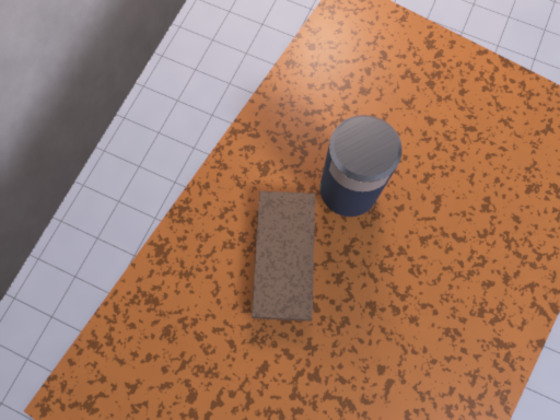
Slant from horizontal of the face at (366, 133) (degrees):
0
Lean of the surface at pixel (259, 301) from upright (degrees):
90
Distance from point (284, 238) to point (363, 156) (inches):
5.2
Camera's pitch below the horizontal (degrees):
73
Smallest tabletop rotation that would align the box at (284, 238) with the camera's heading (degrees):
3
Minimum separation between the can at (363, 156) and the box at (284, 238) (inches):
0.3
